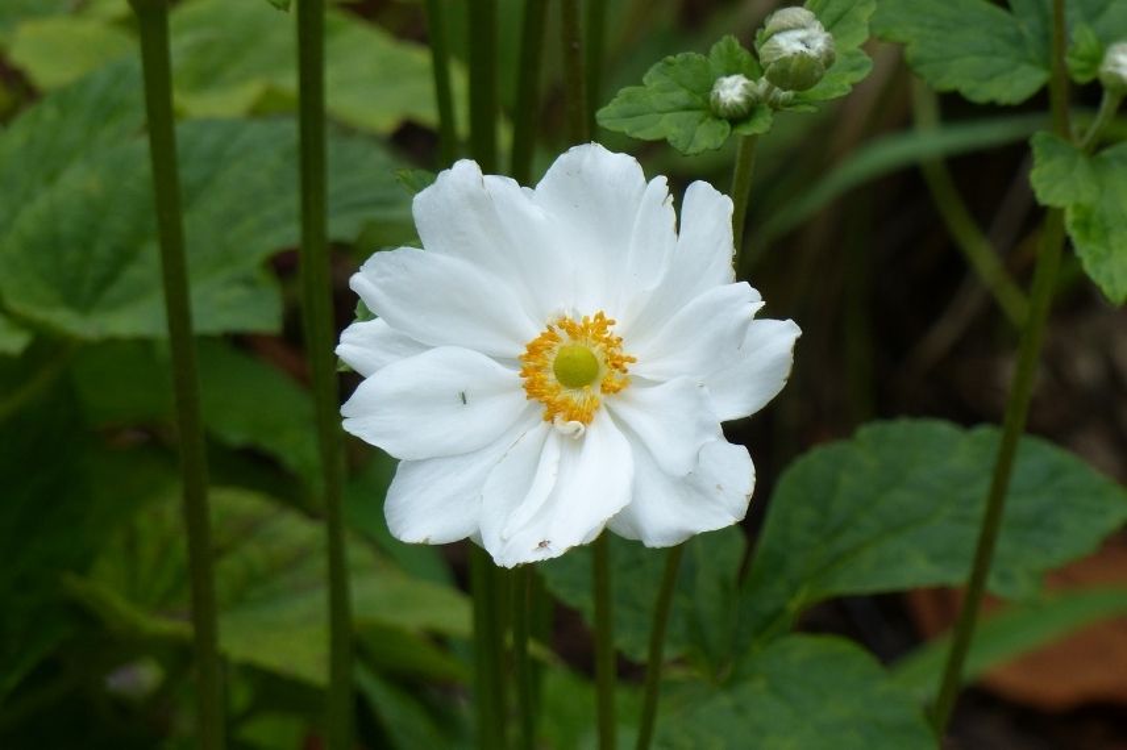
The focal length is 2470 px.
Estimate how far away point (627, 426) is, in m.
0.396
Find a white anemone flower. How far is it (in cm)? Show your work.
Position in the image: (562, 361)
Opposite edges: (345, 404), (795, 325)
Size in pixels = sqrt((795 - 345)^2 + (404 - 325)^2) = 457 px
Physical size ≈ 7.2 cm
Depth = focal length * physical size / size in pixels = 2470 * 7.2 / 457 = 38.9 cm
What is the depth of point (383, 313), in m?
0.386
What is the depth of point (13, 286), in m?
0.529
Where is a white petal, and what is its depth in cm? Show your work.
Position in the image: (436, 404)
Opposite edges: (344, 416), (523, 391)
Size in pixels = sqrt((523 - 344)^2 + (416 - 391)^2) = 181 px
Physical size ≈ 2.8 cm
Depth = focal length * physical size / size in pixels = 2470 * 2.8 / 181 = 38.2 cm
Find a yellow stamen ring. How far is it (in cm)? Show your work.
Position in the image: (574, 367)
Opposite edges: (541, 403), (614, 321)
Size in pixels = sqrt((614 - 541)^2 + (403 - 321)^2) = 110 px
Physical size ≈ 1.8 cm
Depth = focal length * physical size / size in pixels = 2470 * 1.8 / 110 = 40.4 cm
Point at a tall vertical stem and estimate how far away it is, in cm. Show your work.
Position in the image: (741, 188)
Opposite edges: (736, 269), (747, 136)
Size in pixels = sqrt((747 - 736)^2 + (269 - 136)^2) = 133 px
Physical size ≈ 2.2 cm
Depth = focal length * physical size / size in pixels = 2470 * 2.2 / 133 = 40.9 cm
